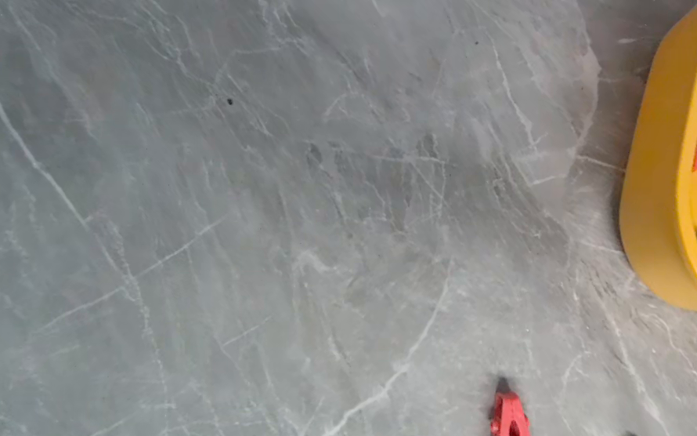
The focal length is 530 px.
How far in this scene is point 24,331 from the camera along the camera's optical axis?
0.752ft

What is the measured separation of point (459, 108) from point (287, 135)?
3.04 inches

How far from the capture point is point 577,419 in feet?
0.75

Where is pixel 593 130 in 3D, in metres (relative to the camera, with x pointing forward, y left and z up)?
(0.241, -0.121, 0.041)

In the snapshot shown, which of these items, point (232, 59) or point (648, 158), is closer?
point (648, 158)

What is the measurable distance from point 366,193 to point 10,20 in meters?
0.15

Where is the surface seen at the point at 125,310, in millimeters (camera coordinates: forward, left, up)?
(230, 83, -34)

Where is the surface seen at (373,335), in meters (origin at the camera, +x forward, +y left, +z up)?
(0.230, -0.012, -0.047)

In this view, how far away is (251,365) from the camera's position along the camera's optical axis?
0.23 meters

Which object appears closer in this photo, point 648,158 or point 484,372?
point 648,158

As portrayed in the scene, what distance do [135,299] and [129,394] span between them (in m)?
0.03

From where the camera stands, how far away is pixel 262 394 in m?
0.23

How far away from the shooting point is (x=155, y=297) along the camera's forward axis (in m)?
0.23

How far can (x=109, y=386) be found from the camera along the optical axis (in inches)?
8.94

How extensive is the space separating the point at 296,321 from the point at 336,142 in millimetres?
74

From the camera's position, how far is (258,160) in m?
0.24

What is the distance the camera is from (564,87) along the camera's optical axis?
24.3 centimetres

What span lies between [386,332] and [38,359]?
0.13 m

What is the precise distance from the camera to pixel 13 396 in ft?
0.74

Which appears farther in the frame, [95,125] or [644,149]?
[95,125]

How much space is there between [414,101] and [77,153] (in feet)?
0.45
